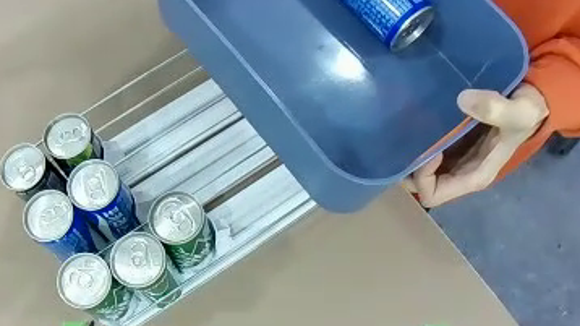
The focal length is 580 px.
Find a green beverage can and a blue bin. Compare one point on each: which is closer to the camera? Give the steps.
Green beverage can: at (179, 219), depth ~ 53.3 cm
Blue bin: at (352, 114), depth ~ 47.5 cm
Depths: 47.5 < 53.3
Closer: blue bin
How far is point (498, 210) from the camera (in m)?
1.616
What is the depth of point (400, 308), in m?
0.634
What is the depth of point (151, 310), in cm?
63.0
